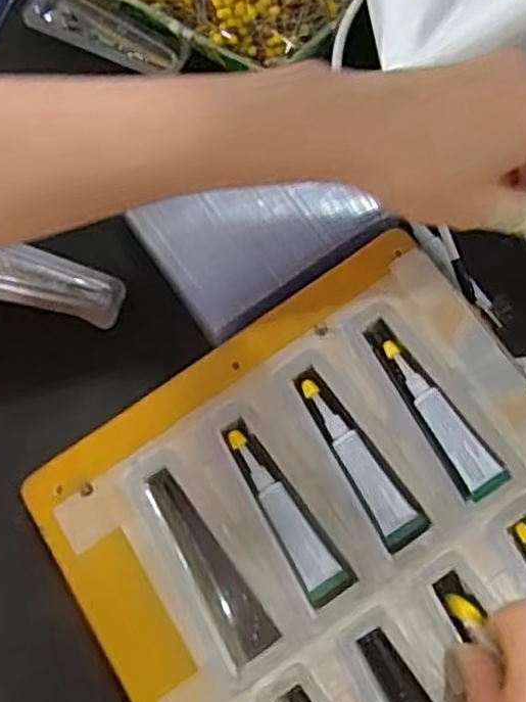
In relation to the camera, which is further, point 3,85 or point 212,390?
point 212,390

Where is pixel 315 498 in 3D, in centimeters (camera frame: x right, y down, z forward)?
(2.5, 6.7, 36.8)

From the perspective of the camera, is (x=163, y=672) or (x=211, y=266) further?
(x=211, y=266)

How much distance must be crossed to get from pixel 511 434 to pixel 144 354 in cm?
19.6

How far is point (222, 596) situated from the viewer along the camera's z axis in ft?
1.203

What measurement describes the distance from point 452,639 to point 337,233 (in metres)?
0.197

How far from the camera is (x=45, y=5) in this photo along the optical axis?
469mm

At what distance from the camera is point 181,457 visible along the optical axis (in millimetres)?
379

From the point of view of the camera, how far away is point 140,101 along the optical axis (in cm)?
28.9

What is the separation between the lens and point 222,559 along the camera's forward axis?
371 mm

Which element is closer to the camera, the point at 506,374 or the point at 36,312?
the point at 506,374

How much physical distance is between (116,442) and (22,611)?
0.101 metres

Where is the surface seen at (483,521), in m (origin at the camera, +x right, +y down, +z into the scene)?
(0.100, 0.077, 0.355)

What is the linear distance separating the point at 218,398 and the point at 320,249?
93 mm

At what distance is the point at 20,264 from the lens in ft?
1.423

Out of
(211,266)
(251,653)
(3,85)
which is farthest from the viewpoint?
(211,266)

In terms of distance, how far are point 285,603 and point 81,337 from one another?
182 mm

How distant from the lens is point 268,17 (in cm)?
43.4

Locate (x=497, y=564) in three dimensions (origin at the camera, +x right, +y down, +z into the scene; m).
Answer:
(0.105, 0.094, 0.351)

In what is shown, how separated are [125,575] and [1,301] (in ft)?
0.570

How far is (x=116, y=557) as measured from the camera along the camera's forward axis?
373 millimetres

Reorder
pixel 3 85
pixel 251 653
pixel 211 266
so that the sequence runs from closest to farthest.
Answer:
pixel 3 85 → pixel 251 653 → pixel 211 266

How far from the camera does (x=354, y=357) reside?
37.7cm
